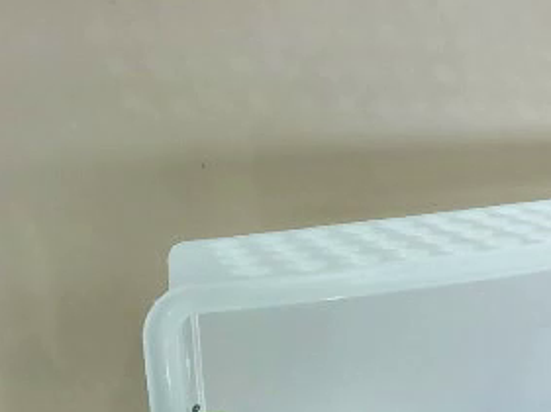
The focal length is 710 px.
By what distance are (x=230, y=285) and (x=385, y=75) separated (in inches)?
4.16

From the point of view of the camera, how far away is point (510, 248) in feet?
0.511

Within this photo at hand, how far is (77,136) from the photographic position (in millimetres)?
209

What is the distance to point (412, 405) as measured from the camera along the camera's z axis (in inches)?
8.82

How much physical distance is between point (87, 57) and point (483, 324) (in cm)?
14.9

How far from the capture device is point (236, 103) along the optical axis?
0.698 feet

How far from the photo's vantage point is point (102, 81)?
20.6 cm

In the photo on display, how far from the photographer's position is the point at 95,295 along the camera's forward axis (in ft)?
0.725

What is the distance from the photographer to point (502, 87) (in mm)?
223

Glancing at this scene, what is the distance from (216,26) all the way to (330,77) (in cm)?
3.8

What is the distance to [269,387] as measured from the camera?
8.35 inches

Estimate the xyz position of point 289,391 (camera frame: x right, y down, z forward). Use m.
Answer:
(0.005, 0.057, 0.214)

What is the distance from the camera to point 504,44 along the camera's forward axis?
0.219 meters

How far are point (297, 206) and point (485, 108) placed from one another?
6.9 cm

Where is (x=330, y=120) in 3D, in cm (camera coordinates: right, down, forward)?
(1.7, -2.6, 21.8)

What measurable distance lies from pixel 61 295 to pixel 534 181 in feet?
0.530

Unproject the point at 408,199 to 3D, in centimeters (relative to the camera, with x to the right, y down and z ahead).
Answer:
(4.3, -0.2, 22.8)

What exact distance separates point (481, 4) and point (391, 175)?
0.062 meters
